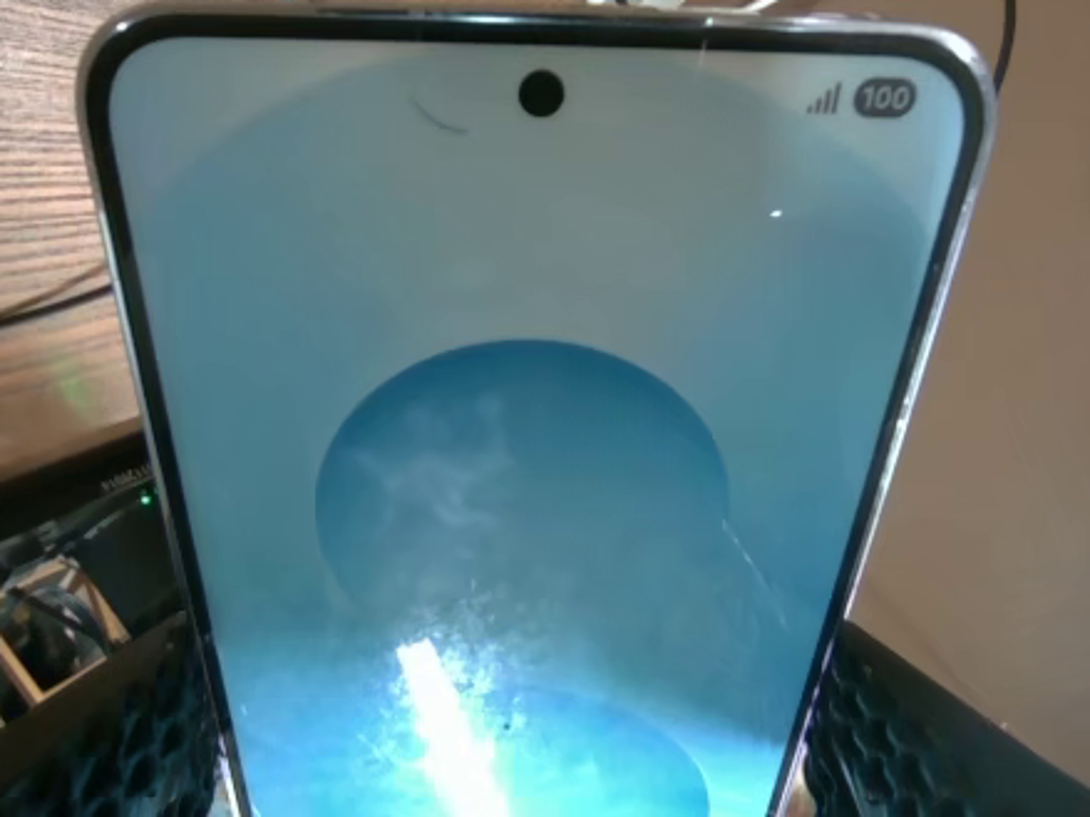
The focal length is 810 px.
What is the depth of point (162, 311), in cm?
6.7
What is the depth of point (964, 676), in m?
0.789
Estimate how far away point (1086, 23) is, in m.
0.608
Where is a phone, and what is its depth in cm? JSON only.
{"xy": [532, 249], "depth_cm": 6.5}
